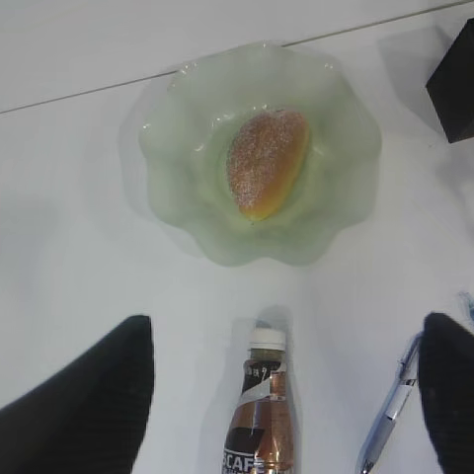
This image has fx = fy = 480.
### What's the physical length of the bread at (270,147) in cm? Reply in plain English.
Roughly 10.3 centimetres at its longest.

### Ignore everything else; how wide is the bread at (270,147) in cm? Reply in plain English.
Roughly 6.7 centimetres.

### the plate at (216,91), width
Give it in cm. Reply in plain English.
I'd say 21.4 centimetres.

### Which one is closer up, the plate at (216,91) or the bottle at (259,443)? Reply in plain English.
The bottle is closer.

